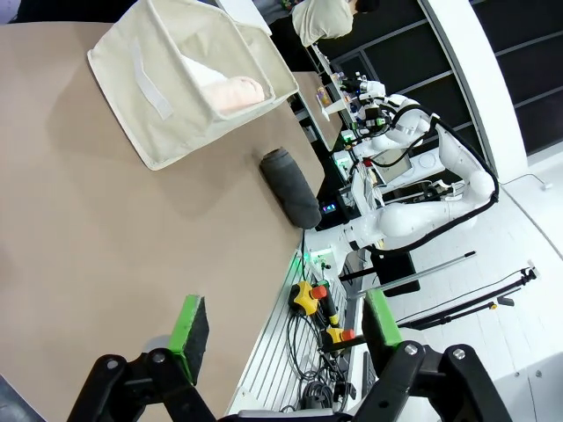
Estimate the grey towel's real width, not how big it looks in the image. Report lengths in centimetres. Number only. 8.5
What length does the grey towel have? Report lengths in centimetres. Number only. 21.0
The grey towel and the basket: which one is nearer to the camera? basket
